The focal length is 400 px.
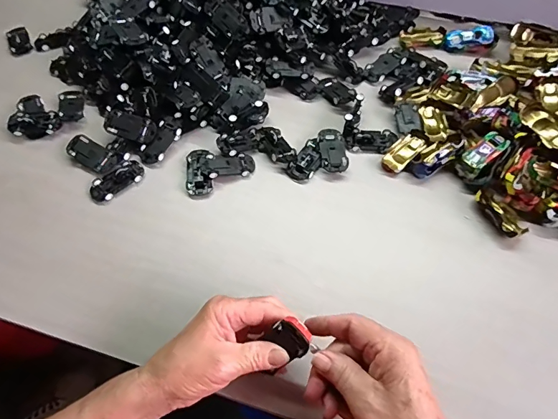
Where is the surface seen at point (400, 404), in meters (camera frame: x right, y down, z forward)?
(0.079, 0.127, 0.261)

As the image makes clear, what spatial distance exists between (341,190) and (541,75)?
308 mm

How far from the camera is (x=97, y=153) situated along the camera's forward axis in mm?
488

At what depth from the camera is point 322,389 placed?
0.300 meters

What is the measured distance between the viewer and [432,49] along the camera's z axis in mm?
579

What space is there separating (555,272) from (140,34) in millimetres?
539

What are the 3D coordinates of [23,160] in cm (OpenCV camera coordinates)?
(-31.7, -6.1, 49.8)

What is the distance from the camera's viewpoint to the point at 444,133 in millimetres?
498

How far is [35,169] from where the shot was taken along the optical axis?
490 mm

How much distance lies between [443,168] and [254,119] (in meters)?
0.238

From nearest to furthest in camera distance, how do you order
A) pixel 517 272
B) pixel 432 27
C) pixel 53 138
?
pixel 517 272 → pixel 53 138 → pixel 432 27

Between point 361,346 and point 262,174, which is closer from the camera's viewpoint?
point 361,346

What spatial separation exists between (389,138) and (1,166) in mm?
480

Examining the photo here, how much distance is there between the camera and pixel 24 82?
21.90 inches

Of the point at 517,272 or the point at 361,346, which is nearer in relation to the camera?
the point at 361,346

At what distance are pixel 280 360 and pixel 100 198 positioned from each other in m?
0.287

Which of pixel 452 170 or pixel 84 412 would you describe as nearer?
pixel 84 412

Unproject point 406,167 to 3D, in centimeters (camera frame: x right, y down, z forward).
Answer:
(15.0, -5.0, 47.4)

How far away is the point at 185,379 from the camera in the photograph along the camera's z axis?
29.9 cm

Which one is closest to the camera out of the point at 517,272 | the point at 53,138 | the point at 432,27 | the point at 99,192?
the point at 517,272

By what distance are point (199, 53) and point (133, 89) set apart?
0.096 meters

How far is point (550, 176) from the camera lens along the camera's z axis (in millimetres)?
431
